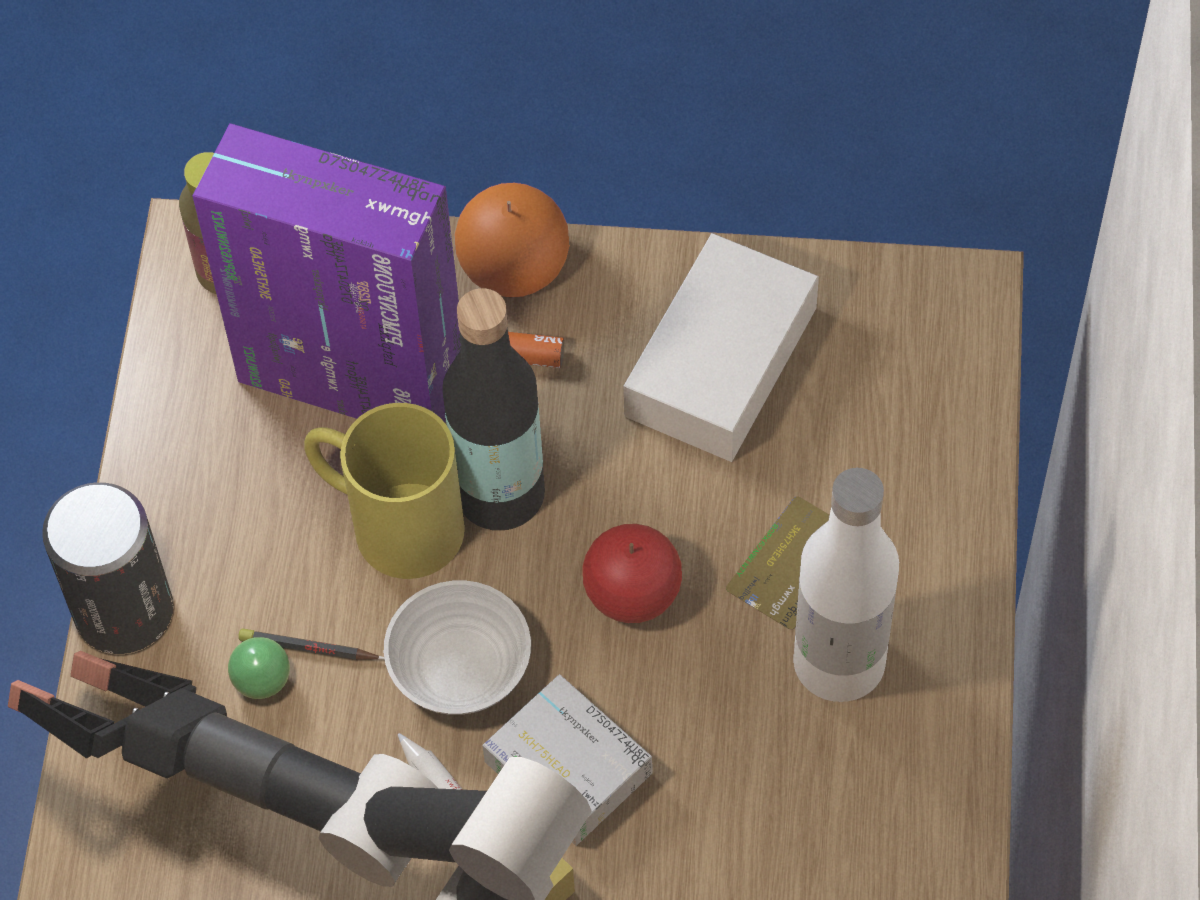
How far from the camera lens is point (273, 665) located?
1.955 meters

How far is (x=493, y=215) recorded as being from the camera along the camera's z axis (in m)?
2.077

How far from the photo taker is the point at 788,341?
2076 millimetres

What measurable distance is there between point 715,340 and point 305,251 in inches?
12.03

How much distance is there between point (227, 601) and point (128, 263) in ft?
3.110

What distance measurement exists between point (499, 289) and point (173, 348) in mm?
231

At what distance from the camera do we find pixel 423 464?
2.027 meters

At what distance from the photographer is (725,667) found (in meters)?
1.986

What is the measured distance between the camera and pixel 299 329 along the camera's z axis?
200.2 centimetres

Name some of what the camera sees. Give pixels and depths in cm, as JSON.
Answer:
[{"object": "mug", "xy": [397, 468], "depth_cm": 203.4}, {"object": "bottle", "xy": [846, 593], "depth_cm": 184.5}]

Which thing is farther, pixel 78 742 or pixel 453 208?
pixel 453 208

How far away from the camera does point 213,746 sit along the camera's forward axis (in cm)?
182.3

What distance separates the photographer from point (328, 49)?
3020 millimetres

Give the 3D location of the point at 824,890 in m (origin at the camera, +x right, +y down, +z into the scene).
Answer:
(0.140, 0.276, 1.909)

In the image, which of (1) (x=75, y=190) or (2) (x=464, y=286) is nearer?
(2) (x=464, y=286)

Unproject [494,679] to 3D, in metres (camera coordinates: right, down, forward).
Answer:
(-0.068, 0.149, 1.981)

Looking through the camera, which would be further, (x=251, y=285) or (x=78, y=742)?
(x=251, y=285)

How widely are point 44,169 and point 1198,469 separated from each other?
1.660 metres
